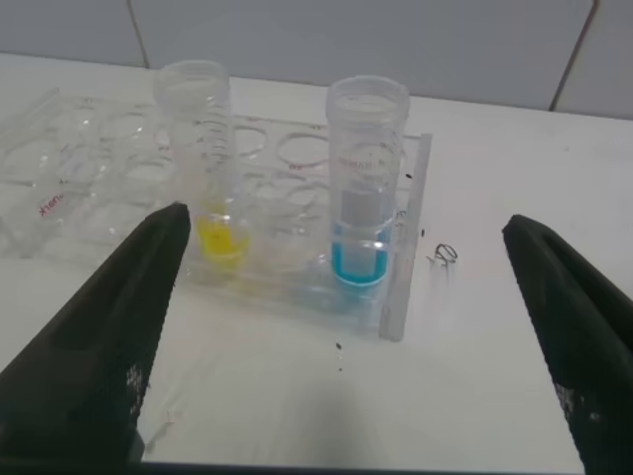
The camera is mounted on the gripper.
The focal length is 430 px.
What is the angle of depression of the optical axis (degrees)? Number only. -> 46
